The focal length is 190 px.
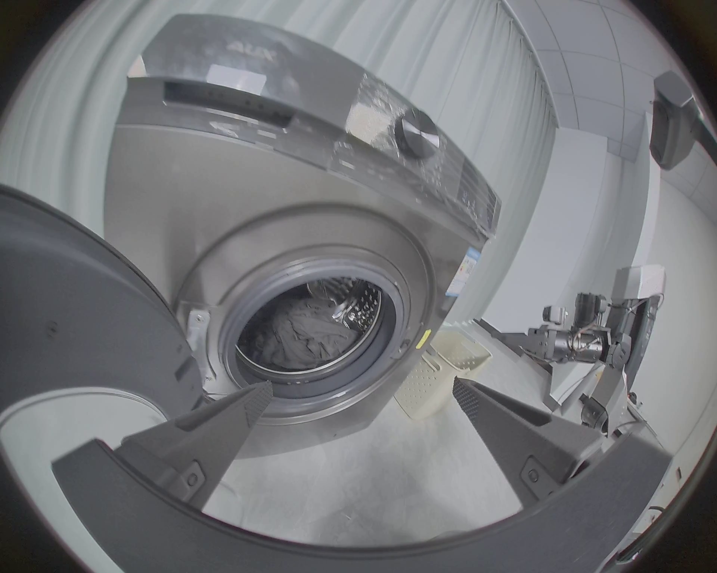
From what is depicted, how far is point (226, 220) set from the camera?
0.497ft

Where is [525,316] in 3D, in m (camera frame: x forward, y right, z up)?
(1.803, 1.952, -0.356)

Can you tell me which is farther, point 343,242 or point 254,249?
point 343,242

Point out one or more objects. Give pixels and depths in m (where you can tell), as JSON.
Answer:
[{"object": "drum", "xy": [299, 336], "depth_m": 0.440}, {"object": "open door", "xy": [68, 322]}]

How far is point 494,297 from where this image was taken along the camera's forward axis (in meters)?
2.117

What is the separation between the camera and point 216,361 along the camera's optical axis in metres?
0.218

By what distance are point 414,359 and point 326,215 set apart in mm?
419

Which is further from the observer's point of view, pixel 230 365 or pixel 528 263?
pixel 528 263

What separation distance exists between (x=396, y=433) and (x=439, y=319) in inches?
22.09

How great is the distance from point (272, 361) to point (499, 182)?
1.732m

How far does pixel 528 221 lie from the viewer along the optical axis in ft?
5.614

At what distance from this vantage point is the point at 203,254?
15.7cm

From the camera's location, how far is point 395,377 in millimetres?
472

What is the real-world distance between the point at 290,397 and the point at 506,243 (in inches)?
85.37

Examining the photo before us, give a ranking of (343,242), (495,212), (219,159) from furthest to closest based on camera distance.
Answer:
(495,212)
(343,242)
(219,159)

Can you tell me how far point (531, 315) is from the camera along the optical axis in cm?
174.1

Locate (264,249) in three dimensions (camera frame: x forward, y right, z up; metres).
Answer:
(0.189, -0.098, 0.038)

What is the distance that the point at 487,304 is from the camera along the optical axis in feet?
7.065
